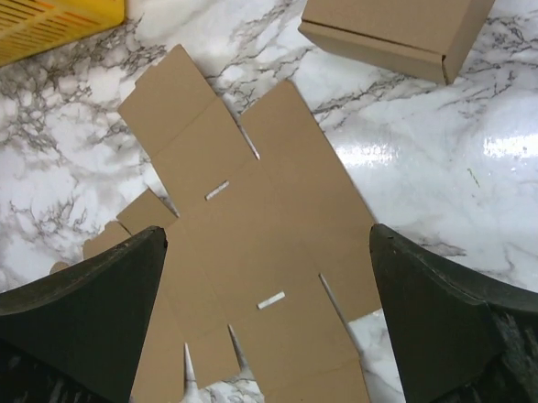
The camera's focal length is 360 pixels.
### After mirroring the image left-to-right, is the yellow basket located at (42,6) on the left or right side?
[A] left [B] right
[B] right

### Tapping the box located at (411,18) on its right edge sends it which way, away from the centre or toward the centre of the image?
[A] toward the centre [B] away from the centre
[A] toward the centre

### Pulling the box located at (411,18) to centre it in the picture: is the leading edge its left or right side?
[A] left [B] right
[A] left

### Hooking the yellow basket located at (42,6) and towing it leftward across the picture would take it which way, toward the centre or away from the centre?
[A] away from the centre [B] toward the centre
[A] away from the centre

